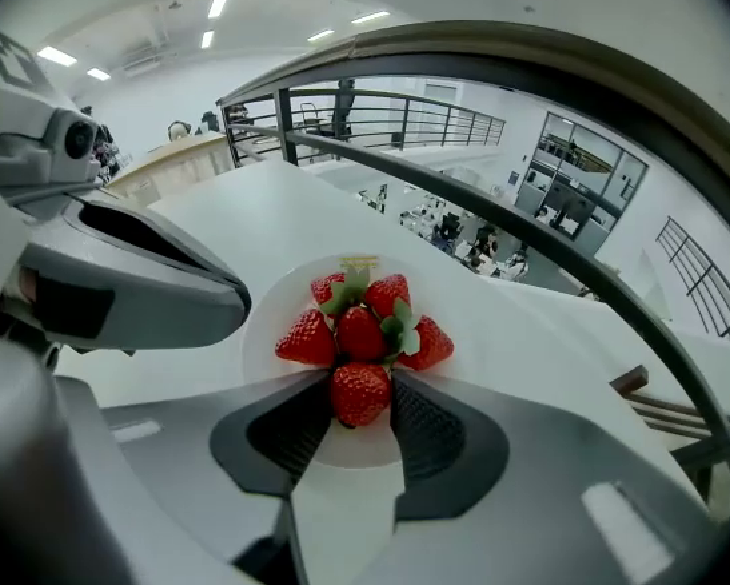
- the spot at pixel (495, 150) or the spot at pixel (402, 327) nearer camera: The spot at pixel (402, 327).
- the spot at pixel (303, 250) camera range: 212 mm.
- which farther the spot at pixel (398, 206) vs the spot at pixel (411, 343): The spot at pixel (398, 206).
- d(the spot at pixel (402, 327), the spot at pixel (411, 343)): 12 mm.
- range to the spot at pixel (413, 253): 212 mm.
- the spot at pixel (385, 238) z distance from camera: 228 mm.
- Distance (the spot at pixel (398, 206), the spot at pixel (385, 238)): 4225 mm.
